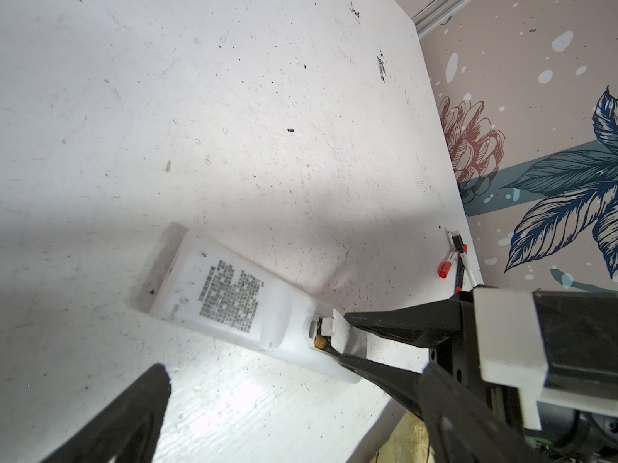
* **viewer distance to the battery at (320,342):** 196 mm
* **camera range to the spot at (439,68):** 717 mm
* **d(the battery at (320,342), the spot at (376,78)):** 409 mm
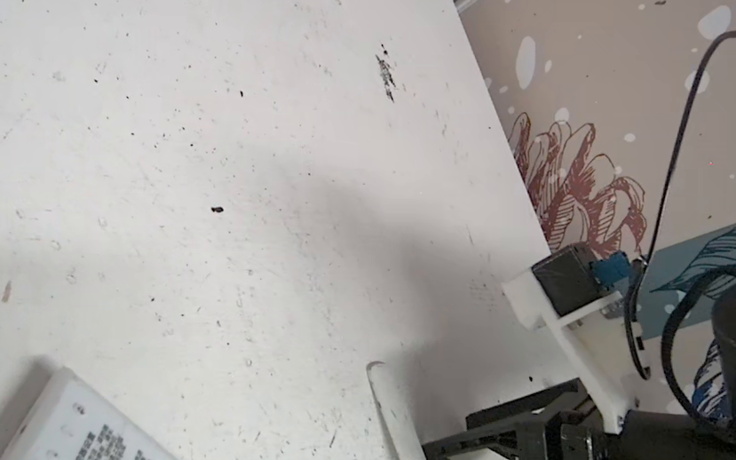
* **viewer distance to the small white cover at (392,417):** 379 mm
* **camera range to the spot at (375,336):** 398 mm
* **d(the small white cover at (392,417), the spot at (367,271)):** 93 mm
